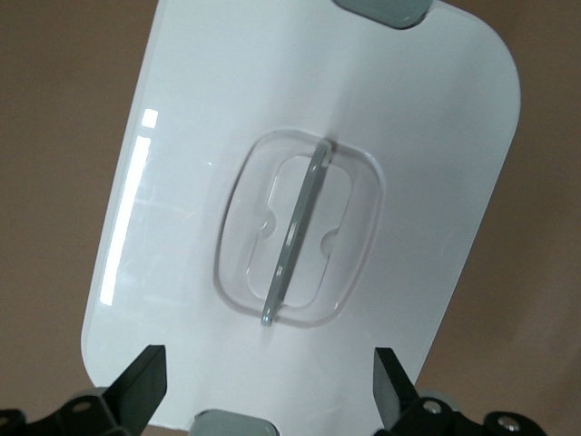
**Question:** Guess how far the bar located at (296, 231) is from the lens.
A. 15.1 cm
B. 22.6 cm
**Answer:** B

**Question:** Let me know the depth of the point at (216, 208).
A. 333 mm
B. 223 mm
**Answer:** B

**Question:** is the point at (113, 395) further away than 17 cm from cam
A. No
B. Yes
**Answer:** A

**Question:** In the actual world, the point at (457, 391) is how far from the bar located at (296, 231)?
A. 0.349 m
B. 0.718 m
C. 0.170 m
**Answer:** A

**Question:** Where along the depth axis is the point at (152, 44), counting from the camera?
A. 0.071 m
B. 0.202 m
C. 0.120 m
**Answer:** B

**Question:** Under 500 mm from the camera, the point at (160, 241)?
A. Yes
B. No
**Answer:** A

